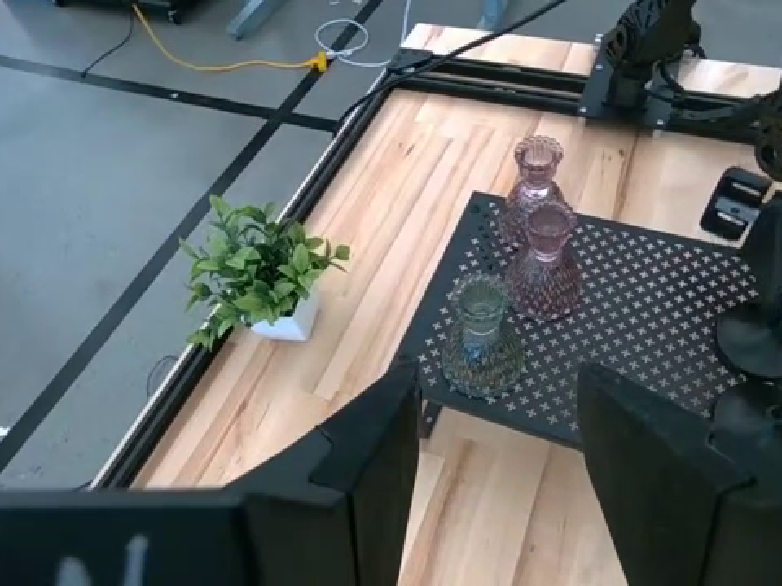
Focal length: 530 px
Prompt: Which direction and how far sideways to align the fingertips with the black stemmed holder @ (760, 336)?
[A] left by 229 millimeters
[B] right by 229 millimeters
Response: [B] right by 229 millimeters

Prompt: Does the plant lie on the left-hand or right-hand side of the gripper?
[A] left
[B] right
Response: [A] left

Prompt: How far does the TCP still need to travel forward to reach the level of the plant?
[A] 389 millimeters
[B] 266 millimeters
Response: [A] 389 millimeters

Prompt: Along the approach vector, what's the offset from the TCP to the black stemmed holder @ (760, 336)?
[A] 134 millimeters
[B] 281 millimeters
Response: [B] 281 millimeters

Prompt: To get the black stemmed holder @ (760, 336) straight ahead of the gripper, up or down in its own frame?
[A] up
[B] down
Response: [B] down

